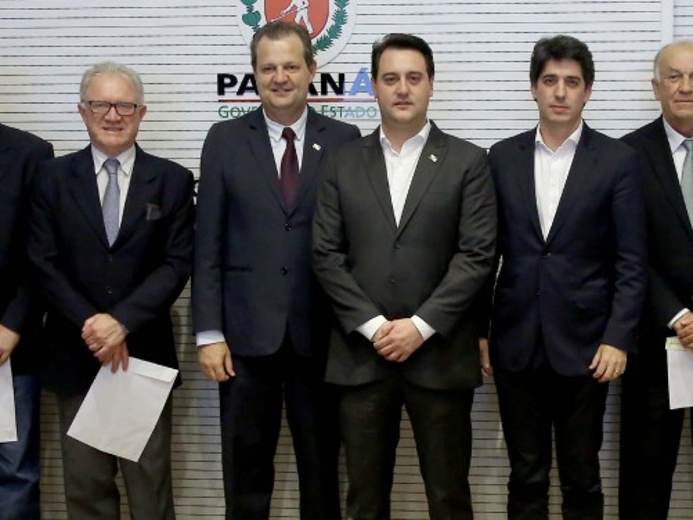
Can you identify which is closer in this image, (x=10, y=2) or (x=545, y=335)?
(x=545, y=335)

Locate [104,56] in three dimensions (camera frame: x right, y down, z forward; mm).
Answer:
(-940, -791, 4720)

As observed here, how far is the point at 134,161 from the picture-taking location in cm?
415

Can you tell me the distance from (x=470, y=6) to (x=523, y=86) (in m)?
0.36

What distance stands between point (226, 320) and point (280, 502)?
101 centimetres

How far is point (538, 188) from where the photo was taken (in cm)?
395

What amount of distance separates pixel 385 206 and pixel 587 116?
1117 millimetres

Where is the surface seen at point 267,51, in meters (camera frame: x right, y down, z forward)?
(-0.26, -0.69, 4.00)

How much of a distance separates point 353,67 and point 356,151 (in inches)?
30.8

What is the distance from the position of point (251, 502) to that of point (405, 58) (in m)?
1.61

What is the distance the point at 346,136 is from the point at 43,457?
1.85m

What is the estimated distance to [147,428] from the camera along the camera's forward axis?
414 cm

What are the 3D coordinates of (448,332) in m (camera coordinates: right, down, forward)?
(0.33, 0.23, 3.78)

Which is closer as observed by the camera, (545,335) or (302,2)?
(545,335)

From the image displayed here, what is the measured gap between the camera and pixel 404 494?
4.64 m

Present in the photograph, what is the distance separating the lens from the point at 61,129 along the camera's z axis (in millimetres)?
4750

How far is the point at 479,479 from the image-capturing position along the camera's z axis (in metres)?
4.60

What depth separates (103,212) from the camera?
13.5 ft

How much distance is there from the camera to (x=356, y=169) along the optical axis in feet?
12.7

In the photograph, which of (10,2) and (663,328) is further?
(10,2)

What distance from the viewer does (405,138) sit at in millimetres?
3936
